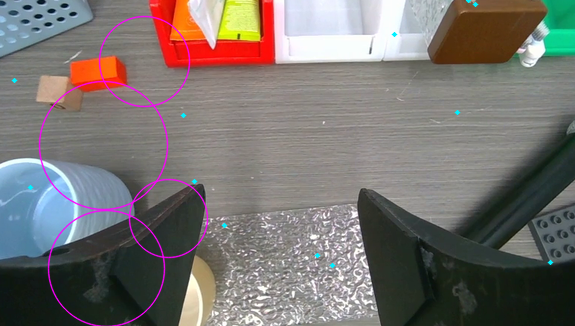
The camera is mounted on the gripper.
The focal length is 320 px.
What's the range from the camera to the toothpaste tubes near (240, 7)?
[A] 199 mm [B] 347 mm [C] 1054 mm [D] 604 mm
B
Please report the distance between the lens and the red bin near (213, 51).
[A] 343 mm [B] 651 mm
A
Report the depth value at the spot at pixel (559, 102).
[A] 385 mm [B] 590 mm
A
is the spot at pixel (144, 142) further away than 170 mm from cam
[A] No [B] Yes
B
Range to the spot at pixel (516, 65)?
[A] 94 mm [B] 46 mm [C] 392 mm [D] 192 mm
C
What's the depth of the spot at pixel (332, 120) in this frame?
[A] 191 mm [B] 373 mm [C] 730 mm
B
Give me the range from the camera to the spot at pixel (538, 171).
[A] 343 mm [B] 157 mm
A
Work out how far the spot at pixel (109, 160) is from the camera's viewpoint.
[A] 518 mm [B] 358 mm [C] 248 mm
B
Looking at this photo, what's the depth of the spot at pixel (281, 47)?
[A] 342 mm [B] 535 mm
A
